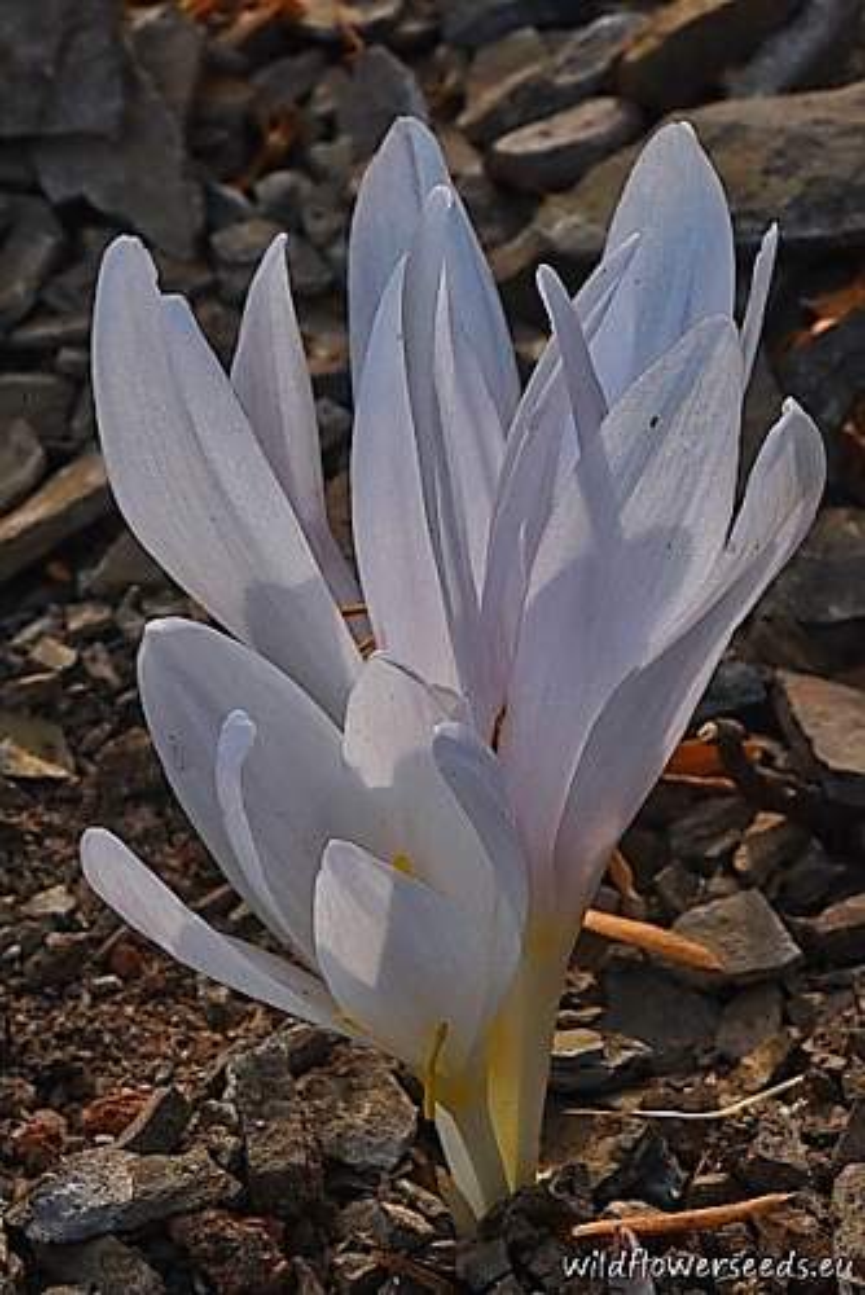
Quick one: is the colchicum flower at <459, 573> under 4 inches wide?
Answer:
Yep
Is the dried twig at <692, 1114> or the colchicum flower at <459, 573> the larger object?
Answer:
The colchicum flower
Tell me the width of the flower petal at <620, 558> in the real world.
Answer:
0.7 inches
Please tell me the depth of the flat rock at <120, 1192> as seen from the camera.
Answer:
18.7 inches
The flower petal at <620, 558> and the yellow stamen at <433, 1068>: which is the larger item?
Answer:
The flower petal
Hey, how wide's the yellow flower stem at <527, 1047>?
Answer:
0.3 inches
